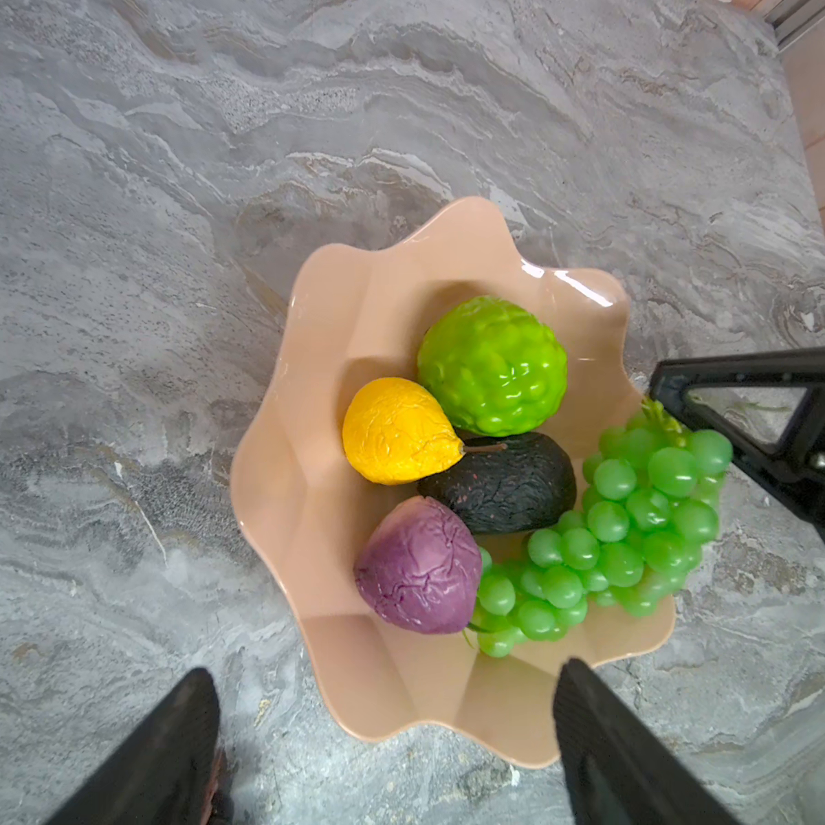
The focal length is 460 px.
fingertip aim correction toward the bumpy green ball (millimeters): right 52, up 16
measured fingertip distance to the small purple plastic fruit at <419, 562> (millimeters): 106
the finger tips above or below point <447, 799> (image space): above
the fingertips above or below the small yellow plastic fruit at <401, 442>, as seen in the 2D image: below
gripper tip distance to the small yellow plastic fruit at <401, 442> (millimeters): 130
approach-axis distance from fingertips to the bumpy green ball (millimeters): 144
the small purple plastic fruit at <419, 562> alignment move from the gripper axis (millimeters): right 16, down 51
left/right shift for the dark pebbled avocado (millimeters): right 66
